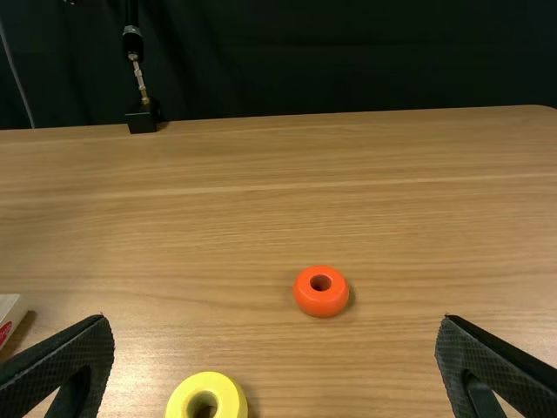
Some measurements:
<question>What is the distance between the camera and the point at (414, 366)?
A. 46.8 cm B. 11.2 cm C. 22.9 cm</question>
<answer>C.</answer>
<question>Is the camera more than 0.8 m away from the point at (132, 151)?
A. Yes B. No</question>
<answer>B.</answer>
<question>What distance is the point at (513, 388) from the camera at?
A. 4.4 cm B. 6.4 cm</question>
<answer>B.</answer>
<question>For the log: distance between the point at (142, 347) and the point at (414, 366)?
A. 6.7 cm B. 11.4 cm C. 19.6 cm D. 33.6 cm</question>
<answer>C.</answer>
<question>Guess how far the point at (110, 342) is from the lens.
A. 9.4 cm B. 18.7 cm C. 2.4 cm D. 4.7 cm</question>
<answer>A.</answer>
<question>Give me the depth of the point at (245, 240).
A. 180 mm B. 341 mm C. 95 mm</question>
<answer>B.</answer>
